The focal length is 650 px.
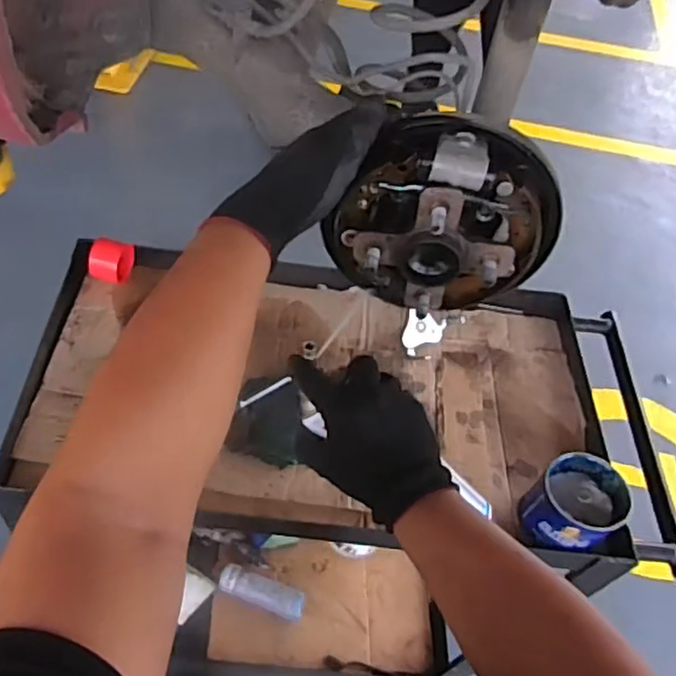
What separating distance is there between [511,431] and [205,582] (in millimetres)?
816

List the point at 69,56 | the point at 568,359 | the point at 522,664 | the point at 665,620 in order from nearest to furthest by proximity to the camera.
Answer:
the point at 522,664
the point at 69,56
the point at 568,359
the point at 665,620

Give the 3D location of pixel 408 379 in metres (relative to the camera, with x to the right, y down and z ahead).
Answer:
(0.103, 0.065, 0.993)

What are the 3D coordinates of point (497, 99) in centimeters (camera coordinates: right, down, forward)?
(14.3, -21.7, 64.1)

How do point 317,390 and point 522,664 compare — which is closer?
point 522,664

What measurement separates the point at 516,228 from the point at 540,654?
346 mm

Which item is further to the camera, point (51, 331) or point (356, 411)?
point (51, 331)

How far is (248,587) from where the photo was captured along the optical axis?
4.705 feet

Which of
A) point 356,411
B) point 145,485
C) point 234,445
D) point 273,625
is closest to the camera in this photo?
point 145,485

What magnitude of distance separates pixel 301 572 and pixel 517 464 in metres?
0.791

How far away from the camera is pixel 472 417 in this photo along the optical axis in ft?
3.183

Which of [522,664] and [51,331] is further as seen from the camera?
[51,331]

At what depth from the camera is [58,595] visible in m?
0.273

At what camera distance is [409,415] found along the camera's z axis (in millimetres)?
537

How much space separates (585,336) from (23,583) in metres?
1.017

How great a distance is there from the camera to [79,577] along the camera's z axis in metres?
0.284

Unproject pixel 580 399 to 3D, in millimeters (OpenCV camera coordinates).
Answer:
(353, 95, 1005)

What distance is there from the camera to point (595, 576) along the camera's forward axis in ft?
2.714

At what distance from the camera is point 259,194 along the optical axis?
48.6cm

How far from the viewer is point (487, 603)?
46.6cm

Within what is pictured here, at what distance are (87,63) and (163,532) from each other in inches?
20.81

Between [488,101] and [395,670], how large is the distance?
4.057 ft

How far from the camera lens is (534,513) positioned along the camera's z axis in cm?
82.6
